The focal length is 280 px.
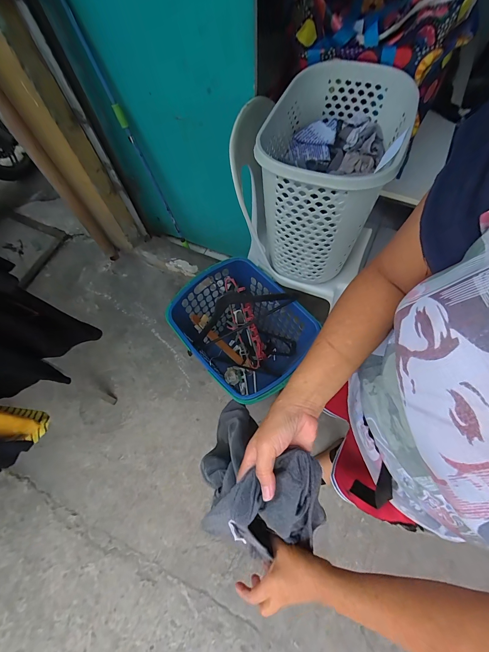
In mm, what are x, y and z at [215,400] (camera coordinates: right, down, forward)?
(-125, 317, 1195)

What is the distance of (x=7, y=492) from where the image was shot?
1.066m

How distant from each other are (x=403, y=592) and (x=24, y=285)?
1.564 meters

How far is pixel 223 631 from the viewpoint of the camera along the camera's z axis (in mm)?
919

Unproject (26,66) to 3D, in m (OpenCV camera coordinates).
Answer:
(-0.505, -0.601, 0.653)

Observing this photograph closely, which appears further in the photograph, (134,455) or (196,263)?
(196,263)

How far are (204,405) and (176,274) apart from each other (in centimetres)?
65.4

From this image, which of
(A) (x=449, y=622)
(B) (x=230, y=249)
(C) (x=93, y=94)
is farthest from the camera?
(B) (x=230, y=249)

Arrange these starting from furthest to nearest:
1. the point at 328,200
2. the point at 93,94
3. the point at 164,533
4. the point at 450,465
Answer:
the point at 164,533, the point at 93,94, the point at 328,200, the point at 450,465

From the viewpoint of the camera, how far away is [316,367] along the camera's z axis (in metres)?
0.331

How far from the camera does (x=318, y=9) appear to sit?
73.7cm

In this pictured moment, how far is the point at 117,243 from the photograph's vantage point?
4.383 feet

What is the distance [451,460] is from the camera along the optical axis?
21.6 cm

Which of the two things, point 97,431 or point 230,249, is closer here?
point 97,431

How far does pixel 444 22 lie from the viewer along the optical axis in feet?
2.165

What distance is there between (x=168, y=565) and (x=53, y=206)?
1.702 meters

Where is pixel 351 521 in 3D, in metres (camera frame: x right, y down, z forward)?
(0.387, 0.706, 1.012)

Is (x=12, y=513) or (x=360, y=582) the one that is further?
(x=12, y=513)

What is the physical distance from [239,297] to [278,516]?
63.8cm

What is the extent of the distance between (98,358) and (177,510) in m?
0.701

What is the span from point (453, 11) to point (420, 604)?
1113 mm

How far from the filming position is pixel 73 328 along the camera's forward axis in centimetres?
75.5

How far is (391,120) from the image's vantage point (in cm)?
76.0
